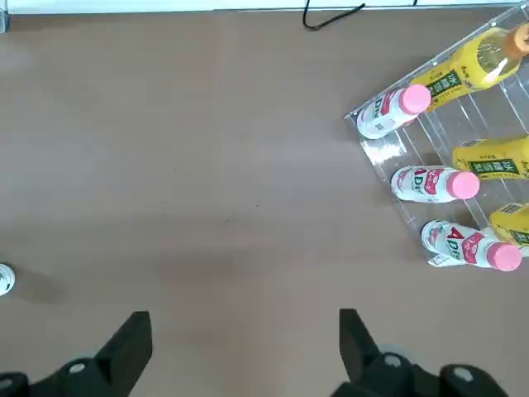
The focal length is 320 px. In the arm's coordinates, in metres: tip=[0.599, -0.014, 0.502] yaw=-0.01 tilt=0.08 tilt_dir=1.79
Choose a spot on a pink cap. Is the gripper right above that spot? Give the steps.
Pink cap: pixel (416, 98)
Where the gripper would land: (266, 216)
Gap right in the image ≈ 0.210 m
Gap up in the image ≈ 0.179 m
Image right, in the arm's axes = (cos(yaw), sin(yaw)) = (cos(-0.01), sin(-0.01)) = (1.000, -0.010)
Image up, in the arm's axes = (-sin(yaw), cos(yaw)) = (0.010, 1.000)
Move = gap right × image right + gap up × image up = 0.210 × (1.000, -0.010) + 0.179 × (0.010, 1.000) = (0.212, 0.177) m
New position = tip + move = (0.599, -0.014) + (0.212, 0.177) = (0.811, 0.163) m
Distance to move = √(0.212² + 0.177²) = 0.276 m
Lined up (within 0.02 m)? 0.276 ≥ 0.02, so no
